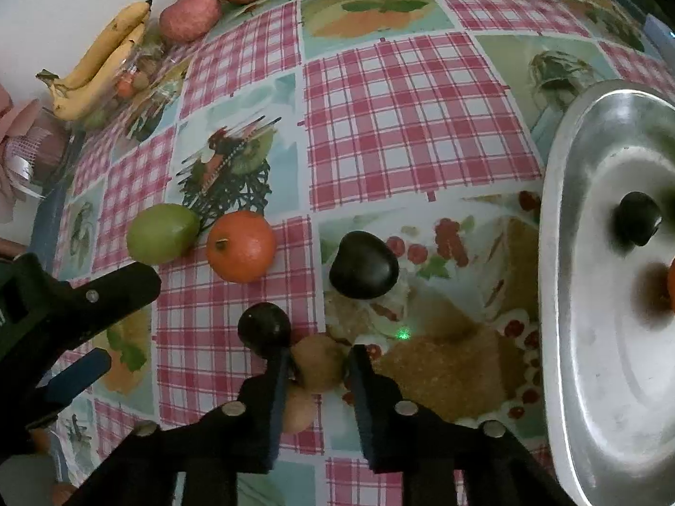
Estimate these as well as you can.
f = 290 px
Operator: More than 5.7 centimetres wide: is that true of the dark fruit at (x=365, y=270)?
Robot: no
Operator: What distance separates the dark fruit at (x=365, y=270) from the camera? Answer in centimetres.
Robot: 11.7 centimetres
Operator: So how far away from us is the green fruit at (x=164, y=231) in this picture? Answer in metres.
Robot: 0.160 metres
